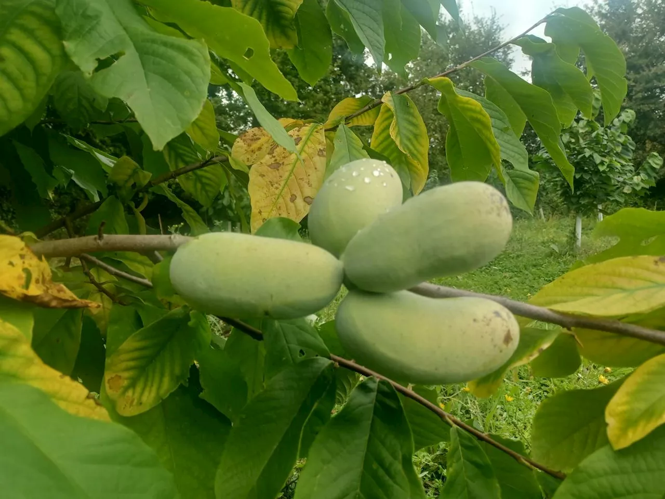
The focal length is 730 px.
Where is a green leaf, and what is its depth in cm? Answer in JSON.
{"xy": [529, 109], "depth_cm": 72.4}
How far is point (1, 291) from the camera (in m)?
0.41
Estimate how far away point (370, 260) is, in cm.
38.1
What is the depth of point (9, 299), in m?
0.42
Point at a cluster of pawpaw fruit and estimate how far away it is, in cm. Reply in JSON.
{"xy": [370, 273], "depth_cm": 38.3}
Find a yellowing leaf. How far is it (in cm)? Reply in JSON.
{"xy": [289, 178], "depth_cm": 58.8}
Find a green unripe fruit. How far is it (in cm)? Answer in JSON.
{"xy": [425, 336], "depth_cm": 37.8}
